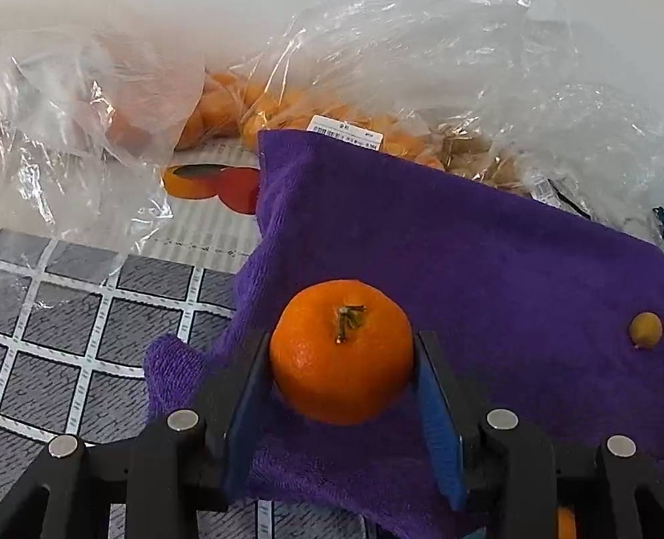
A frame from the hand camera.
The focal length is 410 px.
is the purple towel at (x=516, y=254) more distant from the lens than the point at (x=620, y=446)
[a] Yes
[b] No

[a]

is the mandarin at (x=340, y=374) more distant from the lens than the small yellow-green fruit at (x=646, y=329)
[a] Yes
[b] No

[b]

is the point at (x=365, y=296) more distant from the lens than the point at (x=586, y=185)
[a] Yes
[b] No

[b]

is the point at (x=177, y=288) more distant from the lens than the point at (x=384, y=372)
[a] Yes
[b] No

[a]

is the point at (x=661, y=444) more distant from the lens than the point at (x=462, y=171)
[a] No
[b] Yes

[a]

